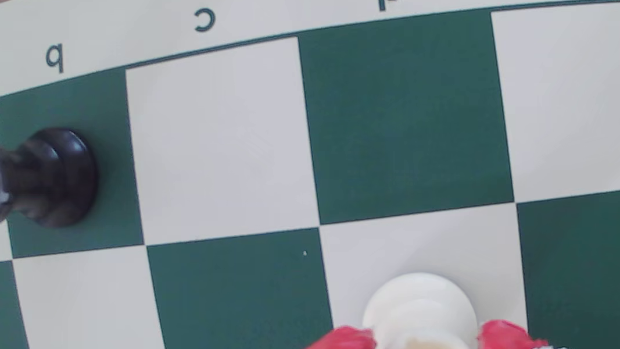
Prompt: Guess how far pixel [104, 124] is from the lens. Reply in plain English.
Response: Around 145 mm.

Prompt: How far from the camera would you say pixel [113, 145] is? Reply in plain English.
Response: 145 mm, roughly.

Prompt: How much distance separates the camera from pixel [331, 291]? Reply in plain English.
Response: Maybe 139 mm.

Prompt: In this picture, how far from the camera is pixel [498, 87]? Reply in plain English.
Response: Pixel [498, 87] sits about 131 mm away.

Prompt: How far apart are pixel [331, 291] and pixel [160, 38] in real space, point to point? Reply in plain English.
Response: Just about 62 mm.

